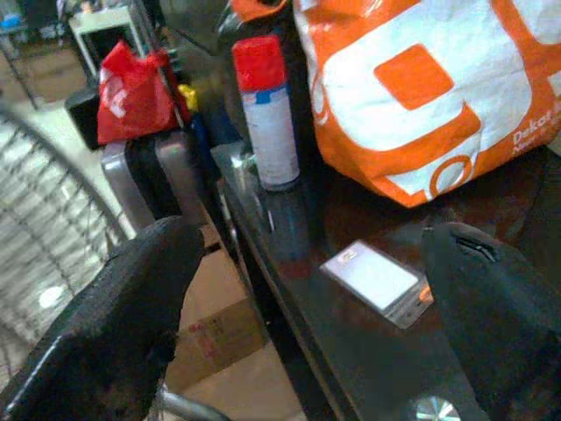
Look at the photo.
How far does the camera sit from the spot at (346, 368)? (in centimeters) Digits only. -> 29.4
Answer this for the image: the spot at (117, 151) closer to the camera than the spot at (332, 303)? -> no
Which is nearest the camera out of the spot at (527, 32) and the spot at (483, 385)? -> spot at (483, 385)
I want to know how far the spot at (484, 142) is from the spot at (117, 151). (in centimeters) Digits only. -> 88.5
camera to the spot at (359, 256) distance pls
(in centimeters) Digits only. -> 37.9
